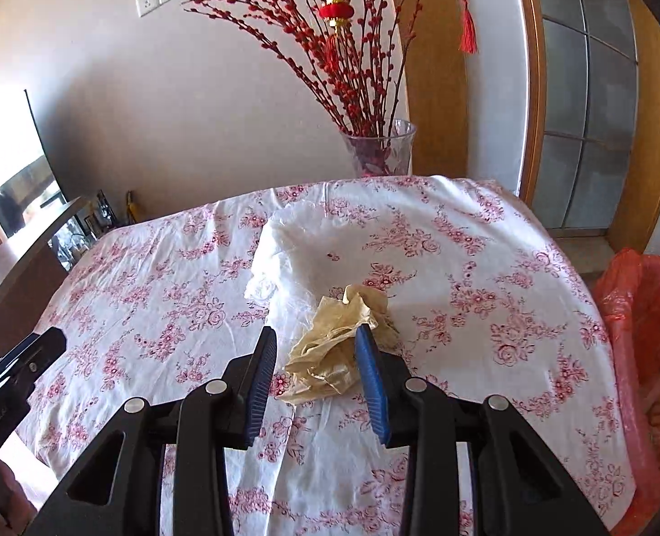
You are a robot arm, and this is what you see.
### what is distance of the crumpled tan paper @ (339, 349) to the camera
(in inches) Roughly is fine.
6 in

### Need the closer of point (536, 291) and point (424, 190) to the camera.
Point (536, 291)

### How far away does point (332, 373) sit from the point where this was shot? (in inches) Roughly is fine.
6 in

